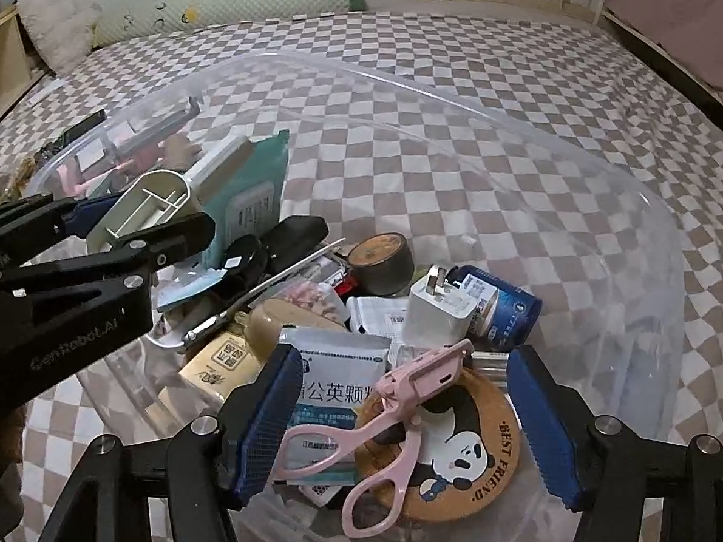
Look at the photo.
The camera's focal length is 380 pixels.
Judging sizes from this photo as if everything were the same distance away, would you overestimate or underestimate the size of the tape roll relative to the pink eyelash curler? underestimate
Would pulling the green wipes pack to the right bring it closer to the centre of the photo? yes
To keep a tool well away from the white charger, on which side of the green wipes pack should it wait, left or right in the image? left
